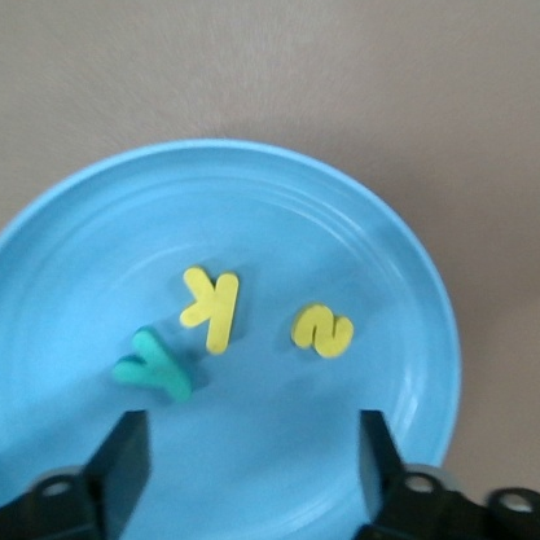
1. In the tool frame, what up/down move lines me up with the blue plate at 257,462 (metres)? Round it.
Down by 0.04 metres.
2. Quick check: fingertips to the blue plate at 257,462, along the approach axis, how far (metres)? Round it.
About 0.05 metres.
